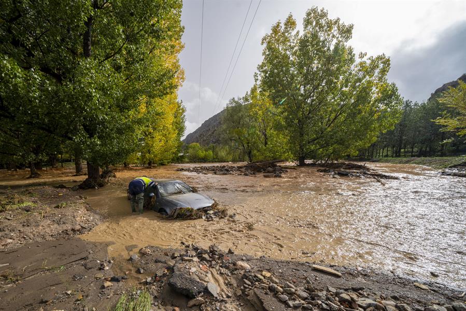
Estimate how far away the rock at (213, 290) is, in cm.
258.2
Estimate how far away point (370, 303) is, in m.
2.307
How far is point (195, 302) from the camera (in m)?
2.367
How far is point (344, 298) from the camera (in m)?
2.409
